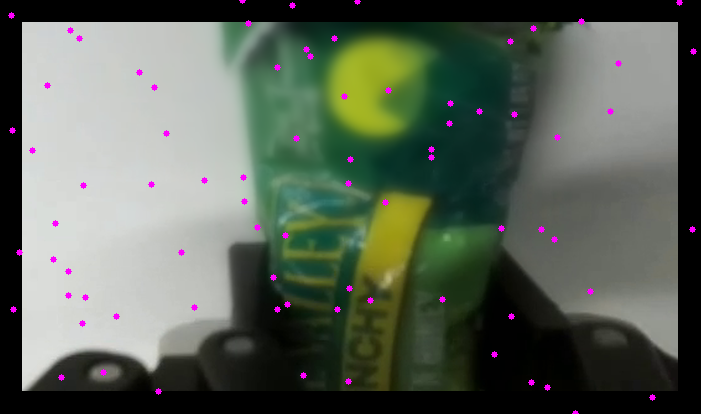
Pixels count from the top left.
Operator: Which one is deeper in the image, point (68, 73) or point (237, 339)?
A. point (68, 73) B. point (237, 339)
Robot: A.
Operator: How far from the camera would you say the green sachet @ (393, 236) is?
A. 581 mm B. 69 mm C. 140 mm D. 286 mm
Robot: C.
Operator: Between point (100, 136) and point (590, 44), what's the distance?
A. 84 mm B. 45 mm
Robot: A.
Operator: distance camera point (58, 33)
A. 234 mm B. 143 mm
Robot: B.
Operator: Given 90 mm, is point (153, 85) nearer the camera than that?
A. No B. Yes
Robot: A.
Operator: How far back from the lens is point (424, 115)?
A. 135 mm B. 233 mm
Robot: A.
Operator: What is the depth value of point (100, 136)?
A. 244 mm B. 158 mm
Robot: B.
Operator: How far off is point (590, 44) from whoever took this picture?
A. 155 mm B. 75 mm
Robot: A.
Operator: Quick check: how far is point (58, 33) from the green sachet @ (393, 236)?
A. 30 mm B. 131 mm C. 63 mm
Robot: C.
